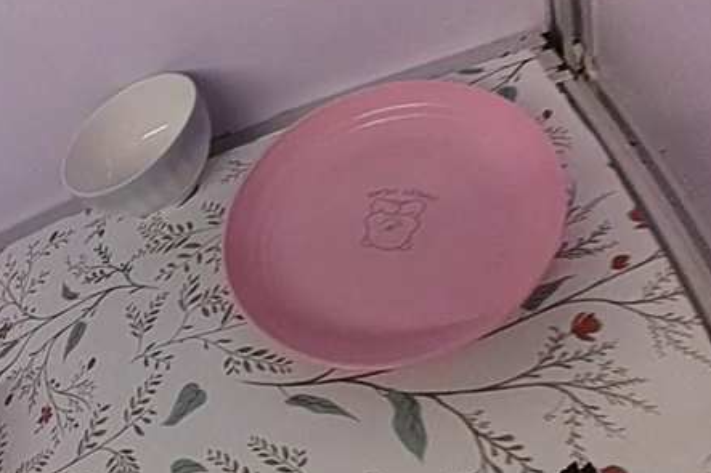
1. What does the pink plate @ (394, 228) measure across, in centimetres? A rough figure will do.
about 19 cm
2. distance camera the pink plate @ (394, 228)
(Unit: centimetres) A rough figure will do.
about 31 cm
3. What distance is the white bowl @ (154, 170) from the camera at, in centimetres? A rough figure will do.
about 33 cm
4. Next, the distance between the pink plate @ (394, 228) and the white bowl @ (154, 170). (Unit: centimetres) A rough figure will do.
about 15 cm
